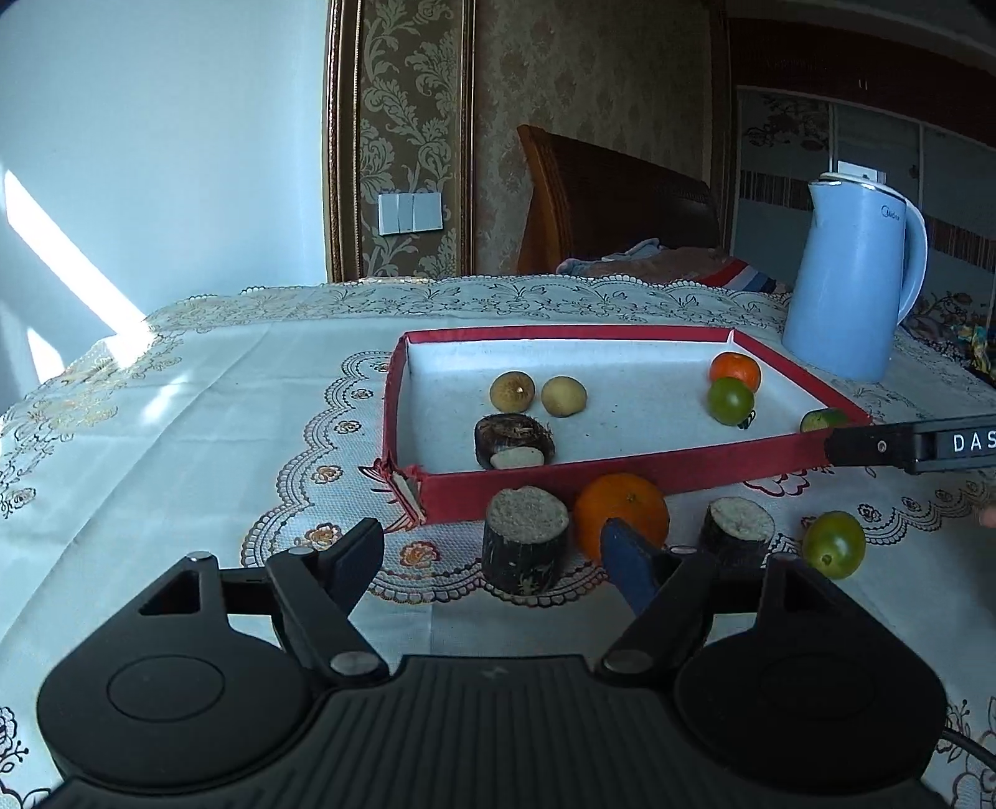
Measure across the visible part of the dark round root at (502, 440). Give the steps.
Physical size ~ 4.1 cm
Opposite edges: (474, 443), (551, 435)
Size in the image = sqrt((551 - 474)**2 + (443 - 435)**2) = 77 px
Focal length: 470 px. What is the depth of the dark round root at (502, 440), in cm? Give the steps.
Depth = focal length * physical size / size in the image = 470 * 4.1 / 77 = 25.0 cm
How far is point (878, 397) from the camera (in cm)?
36.4
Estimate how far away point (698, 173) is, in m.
2.31
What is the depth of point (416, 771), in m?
0.04
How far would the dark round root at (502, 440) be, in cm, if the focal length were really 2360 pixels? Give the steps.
Depth = focal length * physical size / size in the image = 2360 * 4.1 / 77 = 125.7 cm
